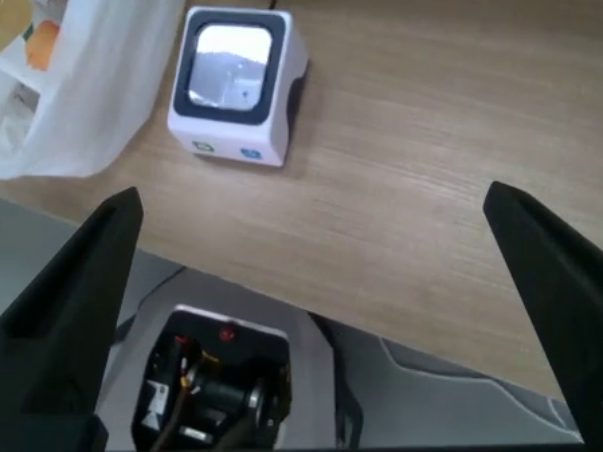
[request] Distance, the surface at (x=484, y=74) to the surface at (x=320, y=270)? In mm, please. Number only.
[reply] 208
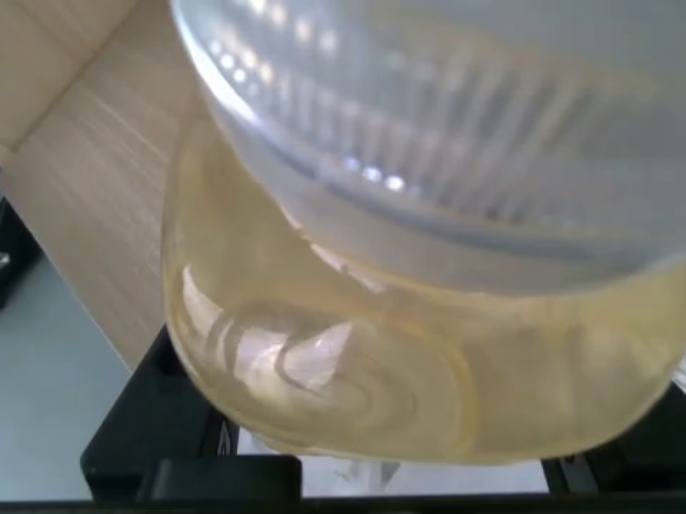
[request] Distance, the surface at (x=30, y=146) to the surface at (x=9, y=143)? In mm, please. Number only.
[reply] 20
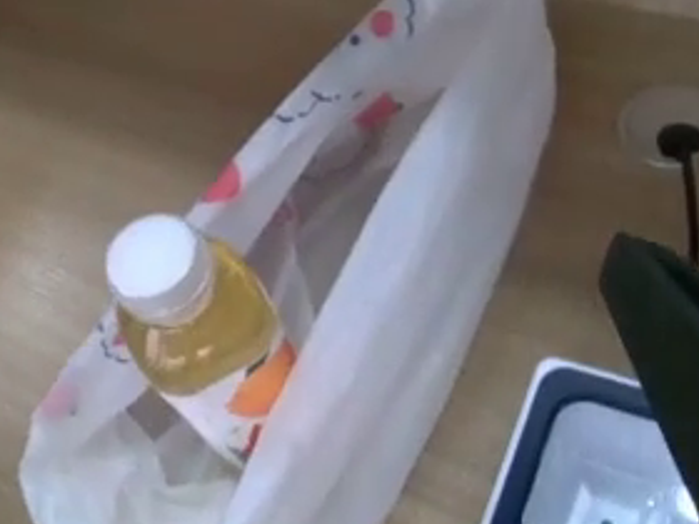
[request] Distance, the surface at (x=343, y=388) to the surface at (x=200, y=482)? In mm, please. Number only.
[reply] 106
